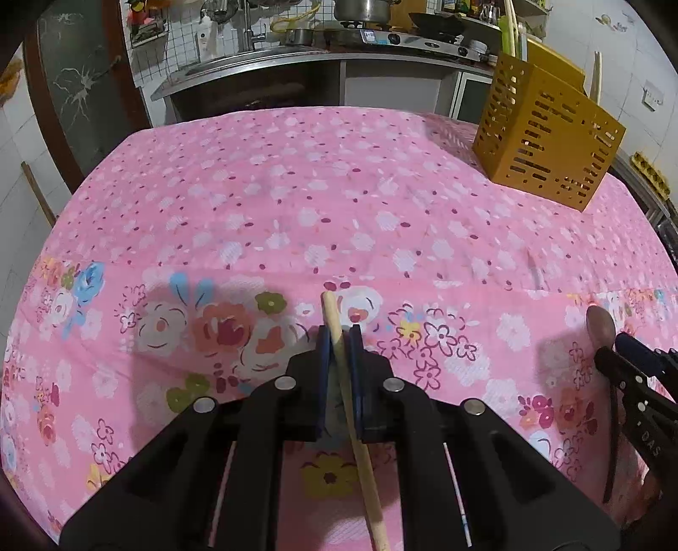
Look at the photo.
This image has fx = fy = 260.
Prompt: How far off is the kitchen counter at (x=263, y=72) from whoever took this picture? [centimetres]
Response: 64.9 cm.

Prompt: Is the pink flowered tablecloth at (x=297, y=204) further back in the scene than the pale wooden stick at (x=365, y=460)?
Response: Yes.

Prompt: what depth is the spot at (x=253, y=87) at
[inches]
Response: 26.7 in.

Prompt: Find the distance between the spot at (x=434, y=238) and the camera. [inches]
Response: 6.5 in.

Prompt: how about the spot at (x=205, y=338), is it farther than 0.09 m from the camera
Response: Yes.

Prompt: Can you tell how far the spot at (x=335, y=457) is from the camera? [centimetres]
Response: 9.1 cm.

